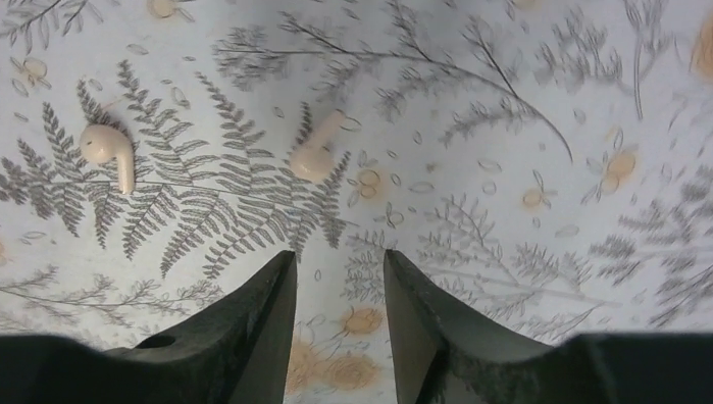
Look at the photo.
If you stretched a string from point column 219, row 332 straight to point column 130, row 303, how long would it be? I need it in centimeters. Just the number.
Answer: 16.9
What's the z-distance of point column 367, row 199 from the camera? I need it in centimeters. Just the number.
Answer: 20.3
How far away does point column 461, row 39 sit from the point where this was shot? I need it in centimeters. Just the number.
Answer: 17.5
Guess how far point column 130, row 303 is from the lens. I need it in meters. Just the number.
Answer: 0.218
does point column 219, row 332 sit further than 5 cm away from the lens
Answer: yes
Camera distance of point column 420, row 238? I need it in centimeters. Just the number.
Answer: 21.6
